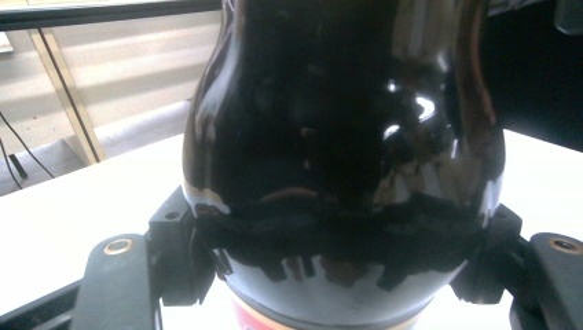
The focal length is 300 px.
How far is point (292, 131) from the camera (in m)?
0.054
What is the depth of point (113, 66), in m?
1.227
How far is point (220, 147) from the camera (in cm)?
6.1
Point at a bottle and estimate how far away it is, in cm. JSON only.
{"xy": [345, 138], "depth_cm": 5.3}
